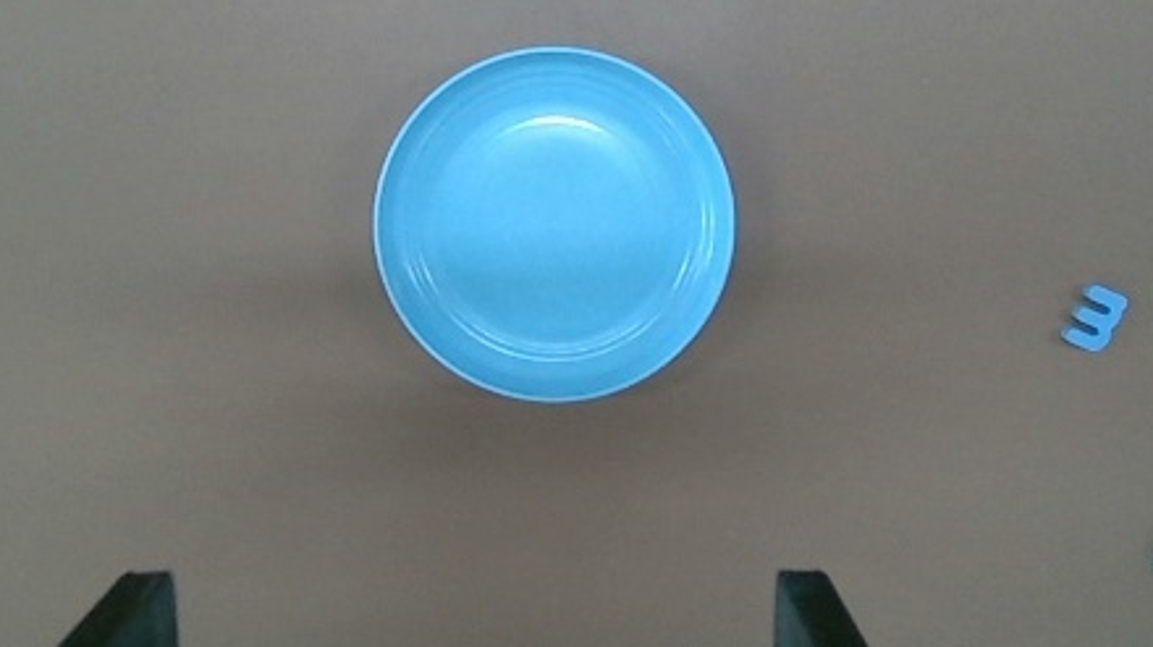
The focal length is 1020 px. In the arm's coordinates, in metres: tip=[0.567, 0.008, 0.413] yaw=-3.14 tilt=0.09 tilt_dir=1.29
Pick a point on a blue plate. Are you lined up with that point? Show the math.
Blue plate: pixel (554, 192)
Going straight down, the gripper lands at: (543, 193)
Error right in the picture ~ 0.006 m
Error up in the picture ~ 0.000 m
Picture right, in the arm's axes = (cos(yaw), sin(yaw)) = (cos(-3.14), sin(-3.14)) = (-1.000, -0.002)
Picture up, in the arm's axes = (-sin(yaw), cos(yaw)) = (0.002, -1.000)
Move = error right * picture right + error up * picture up = 0.006 * (-1.000, -0.002) + 0.000 * (0.002, -1.000) = (-0.006, 0.000) m
New position = tip + move = (0.567, 0.008) + (-0.006, 0.000) = (0.561, 0.008) m
Distance to move = sqrt((-0.006)**2 + 0.000**2) = 0.006 m
Lined up (within 0.02 m)? 0.006 < 0.02, so yes
